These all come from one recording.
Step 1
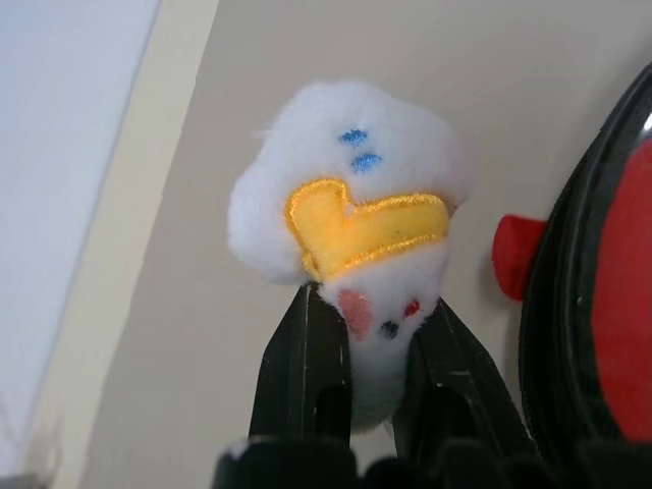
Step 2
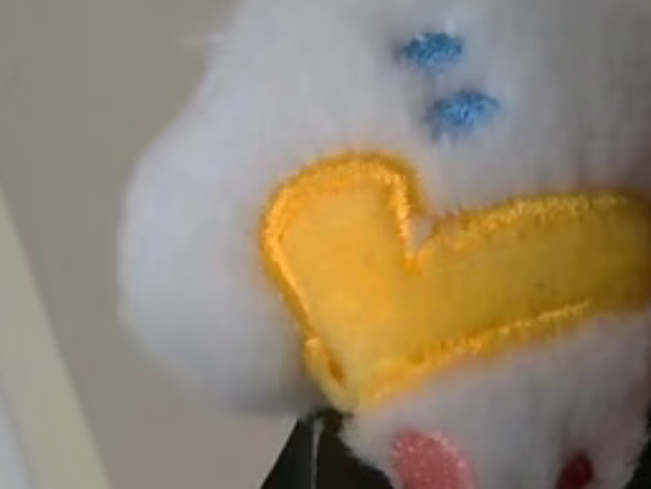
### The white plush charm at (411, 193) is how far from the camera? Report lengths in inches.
2.7

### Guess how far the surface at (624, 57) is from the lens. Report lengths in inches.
2.9

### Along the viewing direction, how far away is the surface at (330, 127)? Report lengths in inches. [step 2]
2.9

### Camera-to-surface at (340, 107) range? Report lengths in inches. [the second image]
2.9

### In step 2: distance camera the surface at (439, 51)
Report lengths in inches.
2.9

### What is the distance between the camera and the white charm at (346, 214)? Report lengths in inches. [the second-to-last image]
2.8

